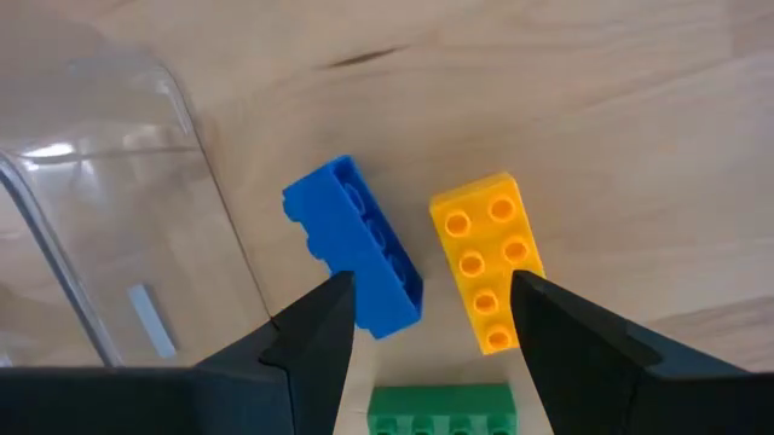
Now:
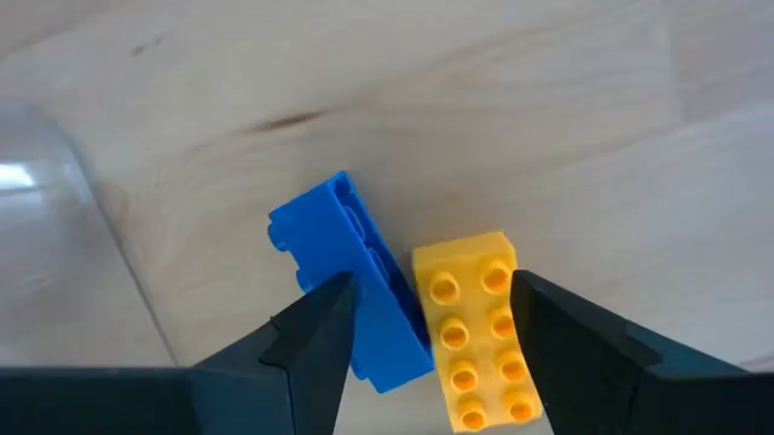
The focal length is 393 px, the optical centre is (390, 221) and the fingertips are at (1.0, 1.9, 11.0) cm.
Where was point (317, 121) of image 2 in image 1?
[380, 62]
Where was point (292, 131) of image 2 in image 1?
[357, 69]
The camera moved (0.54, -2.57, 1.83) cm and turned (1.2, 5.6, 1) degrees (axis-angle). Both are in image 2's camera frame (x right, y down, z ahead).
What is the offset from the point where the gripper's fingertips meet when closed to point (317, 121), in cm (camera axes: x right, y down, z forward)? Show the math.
Same point in image 1: (380, 62)
Lens distortion: small
Corrected for the turn = (380, 62) rotated by (-1.2, -5.6, -1) degrees = (339, 71)
Disparity in y = 71 - 121 = -50 px
Pixels from centre = 71 - 221 = -150 px
Depth = (focal length * move down - pixels from centre * move ahead) / disparity = (393 * (-2.57) - (-150) * 1.83) / (-50) = (-1010.01 - (-274.5)) / (-50) = -735.51 / (-50) = 14.7 cm
Right of the camera = (x - centre x) * depth / focal length = (317 - 390) * 14.7 / 393 = -2.7 cm
Down from the camera = (y - centre y) * depth / focal length = (121 - 221) * 14.7 / 393 = -3.7 cm
Offset = (right, down, depth) - fingertips = (-2.7, -3.7, 14.7) - (1.0, 1.9, 11.0) = (-3.7, -5.6, 3.7) cm
Between the fingers? no
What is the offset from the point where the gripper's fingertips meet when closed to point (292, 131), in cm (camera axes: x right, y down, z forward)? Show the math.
Same point in image 1: (357, 69)
Lens distortion: small
Corrected for the turn = (357, 69) rotated by (-1.2, -5.6, -1) degrees = (316, 77)
Disparity in y = 77 - 131 = -54 px
Pixels from centre = 77 - 221 = -144 px
Depth = (focal length * move down - pixels from centre * move ahead) / disparity = (393 * (-2.57) - (-144) * 1.83) / (-54) = (-1010.01 - (-263.52)) / (-54) = -746.49 / (-54) = 13.8 cm
Right of the camera = (x - centre x) * depth / focal length = (292 - 390) * 13.8 / 393 = -3.4 cm
Down from the camera = (y - centre y) * depth / focal length = (131 - 221) * 13.8 / 393 = -3.2 cm
Offset = (right, down, depth) - fingertips = (-3.4, -3.2, 13.8) - (1.0, 1.9, 11.0) = (-4.4, -5.1, 2.8) cm
Between the fingers? no
